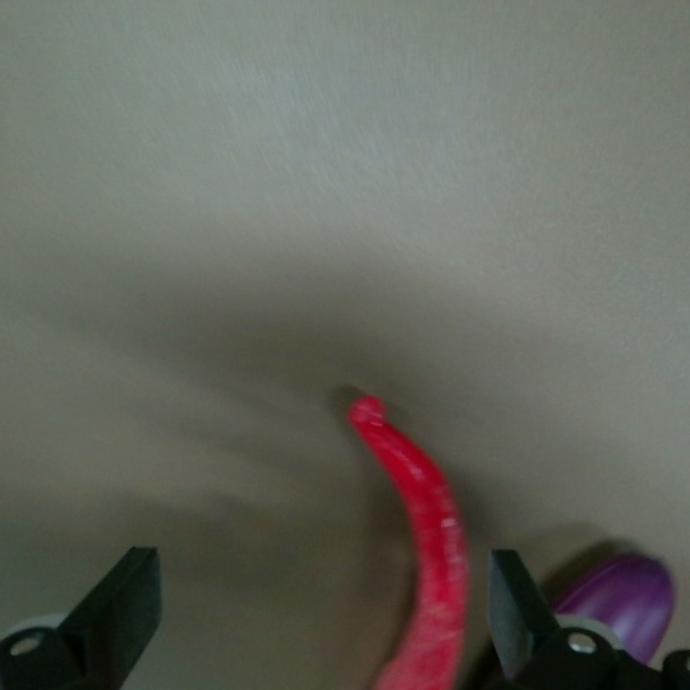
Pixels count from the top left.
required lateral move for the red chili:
right
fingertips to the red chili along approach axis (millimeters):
35
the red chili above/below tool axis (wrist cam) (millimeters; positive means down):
57
